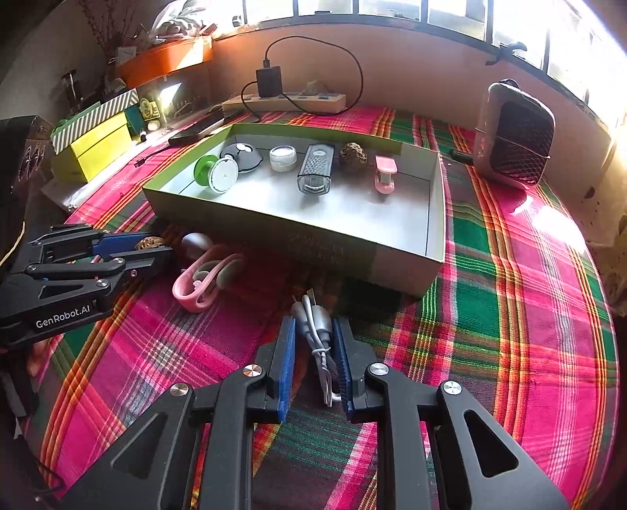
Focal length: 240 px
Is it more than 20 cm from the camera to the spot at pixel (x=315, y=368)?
No
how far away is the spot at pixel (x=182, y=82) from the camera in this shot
40.1 cm
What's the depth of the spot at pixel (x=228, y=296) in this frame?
14.4 cm
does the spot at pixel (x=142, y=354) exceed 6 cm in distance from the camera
Yes
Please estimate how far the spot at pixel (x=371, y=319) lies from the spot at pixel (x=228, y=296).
8.7 cm
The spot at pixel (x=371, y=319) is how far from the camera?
13.1 cm
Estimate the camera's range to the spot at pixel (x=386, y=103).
41.9 cm
